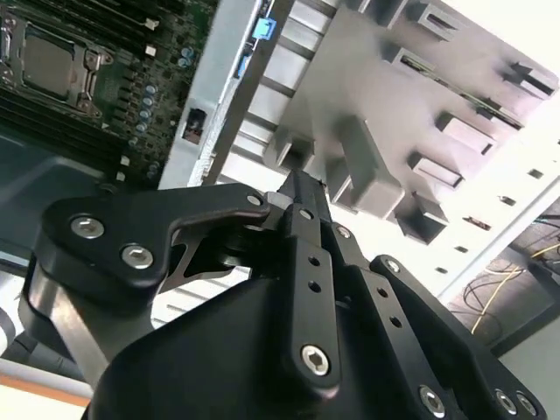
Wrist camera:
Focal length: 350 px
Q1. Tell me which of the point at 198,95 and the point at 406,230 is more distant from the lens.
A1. the point at 406,230

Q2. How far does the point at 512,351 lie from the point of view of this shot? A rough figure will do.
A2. approx. 169 cm

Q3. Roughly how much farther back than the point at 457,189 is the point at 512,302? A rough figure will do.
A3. approx. 123 cm

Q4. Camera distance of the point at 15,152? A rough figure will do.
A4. approx. 34 cm

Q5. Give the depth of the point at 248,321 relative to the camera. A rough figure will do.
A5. approx. 8 cm

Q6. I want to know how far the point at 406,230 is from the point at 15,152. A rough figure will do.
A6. approx. 42 cm

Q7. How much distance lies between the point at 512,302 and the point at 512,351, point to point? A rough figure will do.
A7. approx. 29 cm

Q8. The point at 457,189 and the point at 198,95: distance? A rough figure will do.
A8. approx. 30 cm

